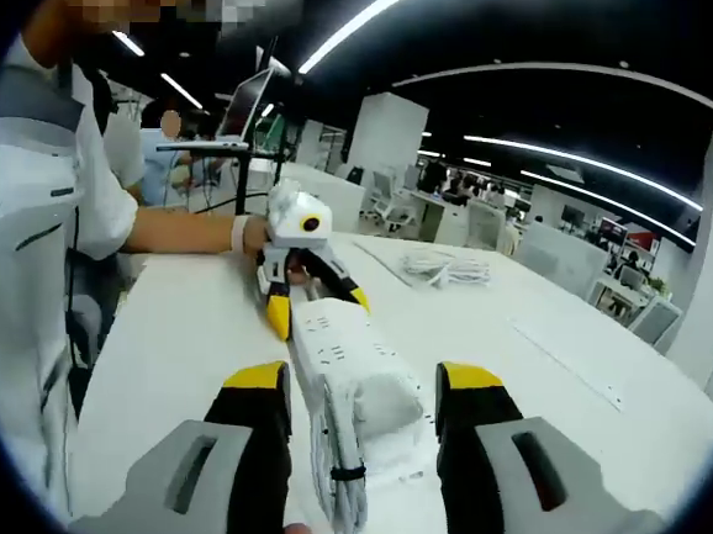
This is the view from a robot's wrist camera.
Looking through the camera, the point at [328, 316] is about 27 centimetres away.
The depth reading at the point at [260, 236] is 37 centimetres.
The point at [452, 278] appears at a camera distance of 55 centimetres.
